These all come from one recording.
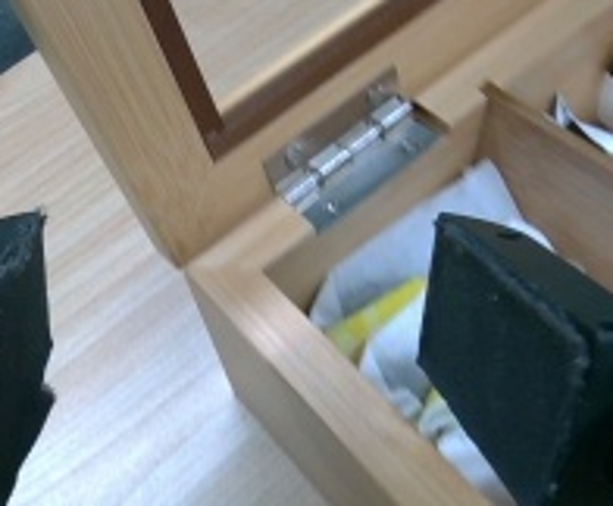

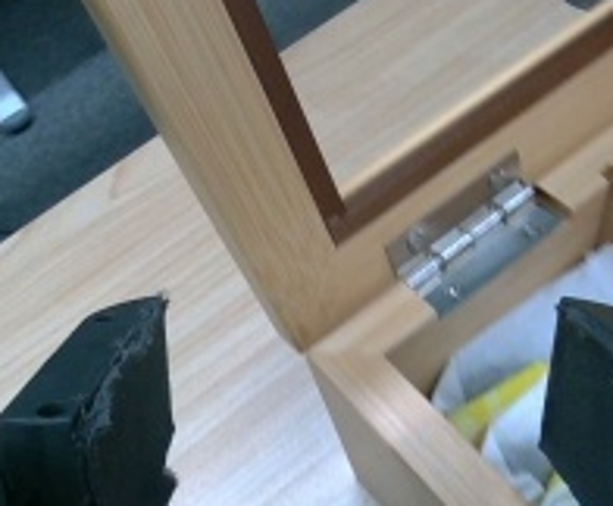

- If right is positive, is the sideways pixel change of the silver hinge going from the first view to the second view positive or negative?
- Positive.
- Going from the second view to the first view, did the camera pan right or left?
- Right.
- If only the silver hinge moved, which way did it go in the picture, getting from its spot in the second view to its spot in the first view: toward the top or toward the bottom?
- Toward the top.
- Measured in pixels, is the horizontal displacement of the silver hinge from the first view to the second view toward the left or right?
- Right.
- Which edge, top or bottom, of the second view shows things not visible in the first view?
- Top.
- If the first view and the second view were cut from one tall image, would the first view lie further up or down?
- Down.
